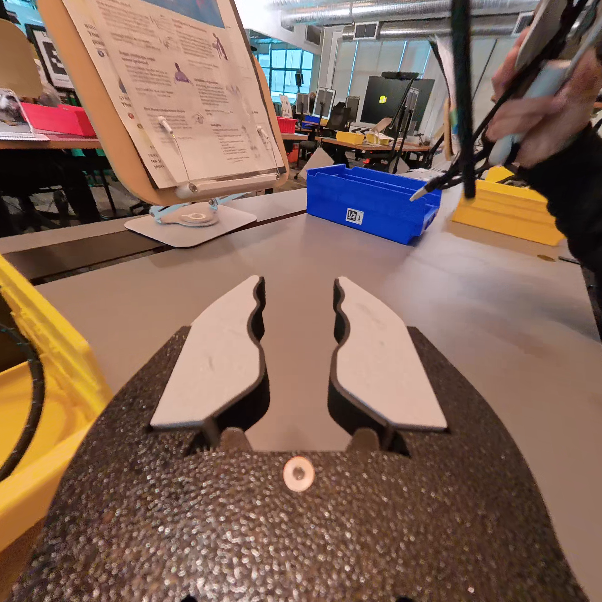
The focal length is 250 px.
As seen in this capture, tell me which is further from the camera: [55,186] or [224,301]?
[55,186]

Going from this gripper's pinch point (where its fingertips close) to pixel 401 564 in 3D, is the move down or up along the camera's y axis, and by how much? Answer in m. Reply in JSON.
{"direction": "down", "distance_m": 0.051}

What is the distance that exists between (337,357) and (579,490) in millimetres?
262

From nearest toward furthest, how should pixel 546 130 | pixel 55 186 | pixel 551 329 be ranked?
pixel 546 130 < pixel 551 329 < pixel 55 186

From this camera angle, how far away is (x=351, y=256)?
0.48 metres

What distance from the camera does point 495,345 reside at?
1.043 ft

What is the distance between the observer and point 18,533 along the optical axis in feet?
0.40

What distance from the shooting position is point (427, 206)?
0.64 metres

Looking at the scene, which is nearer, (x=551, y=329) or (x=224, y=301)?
(x=224, y=301)

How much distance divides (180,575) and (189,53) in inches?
21.40

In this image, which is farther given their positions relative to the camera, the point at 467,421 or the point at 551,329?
the point at 551,329

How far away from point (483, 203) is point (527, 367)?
601 mm

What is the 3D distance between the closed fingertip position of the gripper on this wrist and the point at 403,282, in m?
0.33

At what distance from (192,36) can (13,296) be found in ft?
1.43

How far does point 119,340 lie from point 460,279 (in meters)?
0.52

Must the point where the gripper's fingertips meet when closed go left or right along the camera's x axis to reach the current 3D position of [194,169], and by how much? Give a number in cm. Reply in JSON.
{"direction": "left", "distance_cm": 15.2}

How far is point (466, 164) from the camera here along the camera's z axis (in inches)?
11.59

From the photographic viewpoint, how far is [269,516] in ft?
0.14

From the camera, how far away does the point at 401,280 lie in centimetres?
42.8

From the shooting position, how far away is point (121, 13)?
305 millimetres

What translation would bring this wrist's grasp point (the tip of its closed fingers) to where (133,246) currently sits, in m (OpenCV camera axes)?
(-0.276, -0.079, 0.274)

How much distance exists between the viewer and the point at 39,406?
0.16 meters

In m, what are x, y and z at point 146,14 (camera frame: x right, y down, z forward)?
(-0.199, -0.370, 0.326)

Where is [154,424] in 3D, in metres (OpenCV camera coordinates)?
(-0.036, 0.030, 0.061)

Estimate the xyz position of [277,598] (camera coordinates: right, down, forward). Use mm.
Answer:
(-3, 42, 36)

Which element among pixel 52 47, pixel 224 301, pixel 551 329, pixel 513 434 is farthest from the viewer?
pixel 52 47

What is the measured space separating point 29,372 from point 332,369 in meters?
0.28
